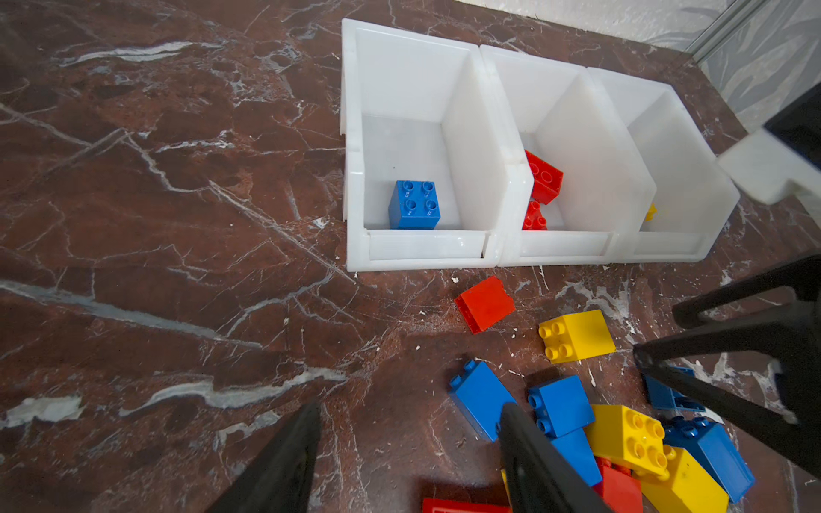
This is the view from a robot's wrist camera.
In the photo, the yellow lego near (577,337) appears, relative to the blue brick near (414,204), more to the right.
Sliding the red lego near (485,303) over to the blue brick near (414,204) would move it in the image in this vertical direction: up.
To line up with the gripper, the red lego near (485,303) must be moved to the left in this image.
